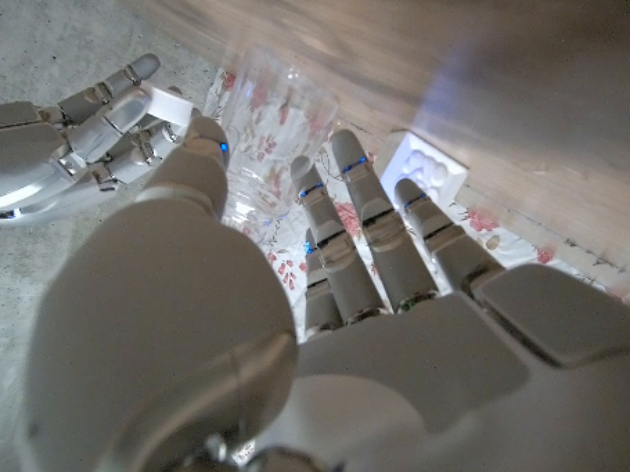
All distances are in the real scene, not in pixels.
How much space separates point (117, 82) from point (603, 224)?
0.377 metres

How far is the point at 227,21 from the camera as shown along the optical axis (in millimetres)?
218

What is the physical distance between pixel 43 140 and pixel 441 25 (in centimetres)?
30.3

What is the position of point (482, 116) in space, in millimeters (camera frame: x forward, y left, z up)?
(111, -60, 39)

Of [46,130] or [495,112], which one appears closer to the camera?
[495,112]

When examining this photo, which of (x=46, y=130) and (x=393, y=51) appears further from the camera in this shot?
(x=46, y=130)

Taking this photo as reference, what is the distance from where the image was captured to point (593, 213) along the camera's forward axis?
14.8cm

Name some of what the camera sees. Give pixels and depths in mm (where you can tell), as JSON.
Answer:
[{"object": "cap", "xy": [171, 103], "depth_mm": 244}, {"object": "clear medicine bottle", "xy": [255, 121]}]

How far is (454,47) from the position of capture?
0.078m

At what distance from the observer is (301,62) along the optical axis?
20.7 cm

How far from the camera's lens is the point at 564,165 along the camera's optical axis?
110 millimetres

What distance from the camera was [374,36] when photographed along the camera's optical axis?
10.0 cm

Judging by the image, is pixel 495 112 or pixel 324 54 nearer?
pixel 495 112

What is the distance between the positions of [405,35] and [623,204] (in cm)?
10.2

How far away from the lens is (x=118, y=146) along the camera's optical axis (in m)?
0.285

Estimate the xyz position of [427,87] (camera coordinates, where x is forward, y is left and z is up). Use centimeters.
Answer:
(11.4, -4.1, 5.0)

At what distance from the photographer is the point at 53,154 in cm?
21.9

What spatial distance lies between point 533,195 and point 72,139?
0.305m
